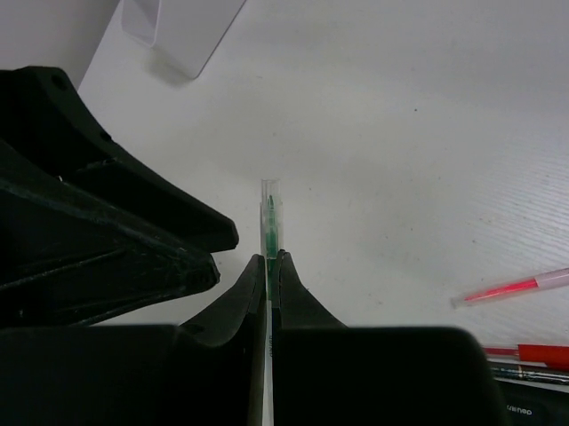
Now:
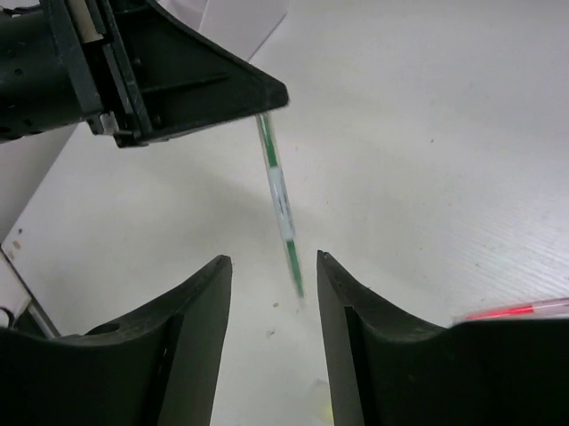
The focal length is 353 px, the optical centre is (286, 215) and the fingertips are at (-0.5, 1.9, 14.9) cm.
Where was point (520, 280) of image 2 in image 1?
[522, 254]
